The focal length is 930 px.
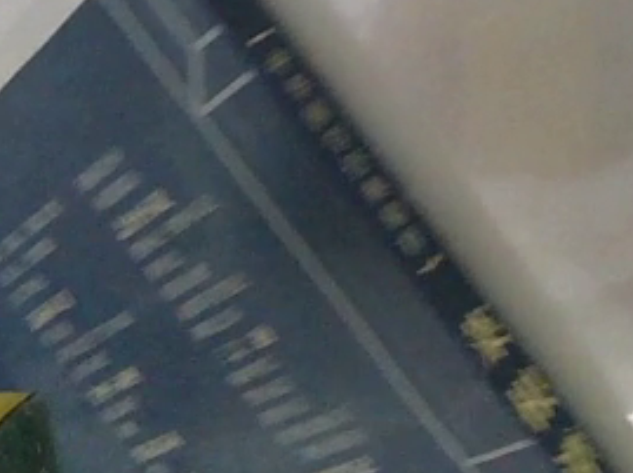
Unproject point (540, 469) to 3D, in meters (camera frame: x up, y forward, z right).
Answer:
(-0.025, 0.103, 0.025)

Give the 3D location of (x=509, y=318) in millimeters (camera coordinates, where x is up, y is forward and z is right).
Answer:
(-9, 104, 22)

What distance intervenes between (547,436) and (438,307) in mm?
19

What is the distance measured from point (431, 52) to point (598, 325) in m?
0.034

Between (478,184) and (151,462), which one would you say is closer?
(478,184)

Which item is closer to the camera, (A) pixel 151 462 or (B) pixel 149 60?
(B) pixel 149 60

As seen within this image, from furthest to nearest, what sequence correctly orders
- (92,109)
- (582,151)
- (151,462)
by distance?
(151,462) > (92,109) > (582,151)

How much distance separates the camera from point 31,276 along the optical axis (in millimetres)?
131

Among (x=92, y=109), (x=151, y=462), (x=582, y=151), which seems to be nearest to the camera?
(x=582, y=151)

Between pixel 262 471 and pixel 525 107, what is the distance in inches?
2.50

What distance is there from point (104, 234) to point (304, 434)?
3.5 cm

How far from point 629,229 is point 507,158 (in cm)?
1.4

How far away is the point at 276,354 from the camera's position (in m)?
0.115

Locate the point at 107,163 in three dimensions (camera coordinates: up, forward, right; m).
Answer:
(0.009, 0.114, -0.025)

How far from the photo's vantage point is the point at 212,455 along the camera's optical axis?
0.131 meters

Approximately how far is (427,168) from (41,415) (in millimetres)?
47

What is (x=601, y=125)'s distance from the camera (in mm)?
86

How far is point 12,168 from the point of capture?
0.123 m

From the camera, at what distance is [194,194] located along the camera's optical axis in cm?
10.9

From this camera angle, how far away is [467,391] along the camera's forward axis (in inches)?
4.06

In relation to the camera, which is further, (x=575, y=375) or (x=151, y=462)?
(x=151, y=462)

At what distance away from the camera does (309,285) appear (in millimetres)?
107

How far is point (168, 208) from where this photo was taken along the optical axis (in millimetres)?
112
